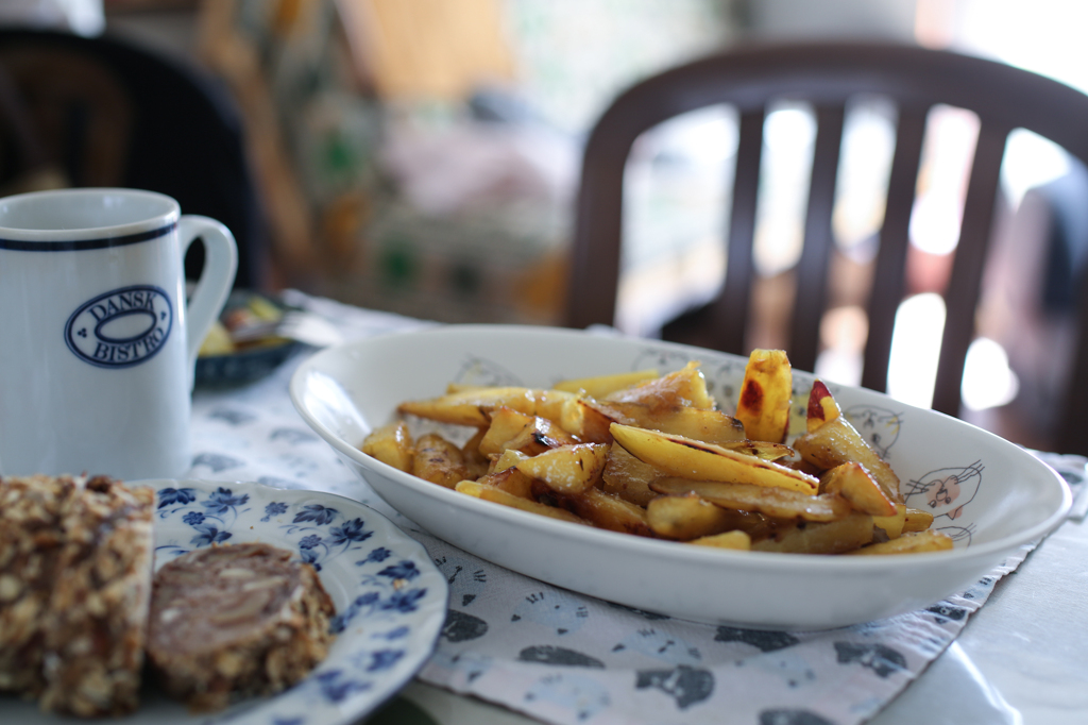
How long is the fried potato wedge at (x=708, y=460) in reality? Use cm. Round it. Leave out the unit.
7
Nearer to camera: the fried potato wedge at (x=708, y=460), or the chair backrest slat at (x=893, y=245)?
fried potato wedge
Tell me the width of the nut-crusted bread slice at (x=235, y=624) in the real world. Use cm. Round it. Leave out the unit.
5
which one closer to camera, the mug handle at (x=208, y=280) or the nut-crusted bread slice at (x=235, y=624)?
nut-crusted bread slice
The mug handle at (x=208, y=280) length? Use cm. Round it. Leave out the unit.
7
